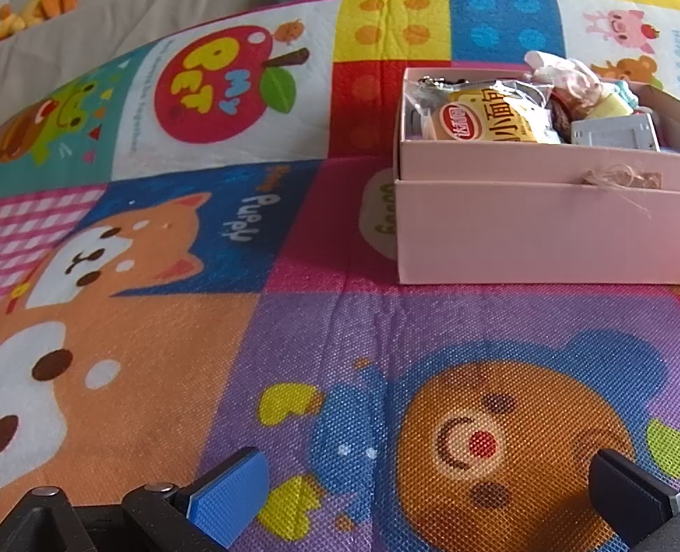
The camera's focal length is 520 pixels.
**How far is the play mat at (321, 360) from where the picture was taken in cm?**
About 20.1 cm.

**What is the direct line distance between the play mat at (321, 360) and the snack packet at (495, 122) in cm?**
About 13.7 cm.

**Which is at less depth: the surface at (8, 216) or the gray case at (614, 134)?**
The gray case at (614, 134).

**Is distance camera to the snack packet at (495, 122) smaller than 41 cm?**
Yes.

